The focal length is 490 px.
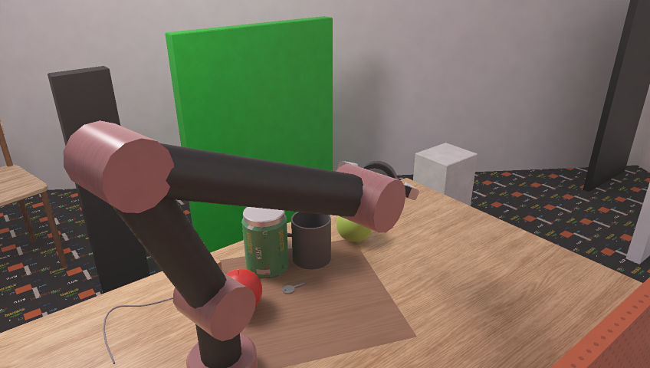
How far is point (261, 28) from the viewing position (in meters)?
2.21

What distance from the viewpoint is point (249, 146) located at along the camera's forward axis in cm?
238.2

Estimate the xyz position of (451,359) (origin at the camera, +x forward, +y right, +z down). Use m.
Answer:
(0.790, 0.206, 0.285)

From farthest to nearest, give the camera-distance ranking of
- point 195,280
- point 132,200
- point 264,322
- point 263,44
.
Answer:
point 263,44, point 264,322, point 195,280, point 132,200

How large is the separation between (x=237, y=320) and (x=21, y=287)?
2.14 meters

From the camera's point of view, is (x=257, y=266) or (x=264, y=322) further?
(x=257, y=266)

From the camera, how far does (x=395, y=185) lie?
69.9cm

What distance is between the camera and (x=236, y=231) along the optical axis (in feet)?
8.24

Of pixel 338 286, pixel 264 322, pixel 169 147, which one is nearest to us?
pixel 169 147

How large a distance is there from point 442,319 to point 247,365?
36.0 cm

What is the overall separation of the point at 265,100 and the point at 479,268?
1.58 metres

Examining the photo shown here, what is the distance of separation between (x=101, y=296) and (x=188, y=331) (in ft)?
0.71

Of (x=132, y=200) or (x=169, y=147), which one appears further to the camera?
(x=169, y=147)

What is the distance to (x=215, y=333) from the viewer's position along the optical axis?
2.188 feet

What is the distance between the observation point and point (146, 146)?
50.6cm

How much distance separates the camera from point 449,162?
7.490 feet

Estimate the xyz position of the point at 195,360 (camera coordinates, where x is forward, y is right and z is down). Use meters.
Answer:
(0.745, -0.199, 0.270)

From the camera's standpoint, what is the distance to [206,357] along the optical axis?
0.72 metres

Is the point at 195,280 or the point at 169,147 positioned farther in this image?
the point at 195,280

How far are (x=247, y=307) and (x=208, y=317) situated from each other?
66mm

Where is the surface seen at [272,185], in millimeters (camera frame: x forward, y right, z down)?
(608, -66, 1)

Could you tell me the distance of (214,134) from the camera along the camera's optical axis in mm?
2238

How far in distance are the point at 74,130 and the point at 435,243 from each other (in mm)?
1535
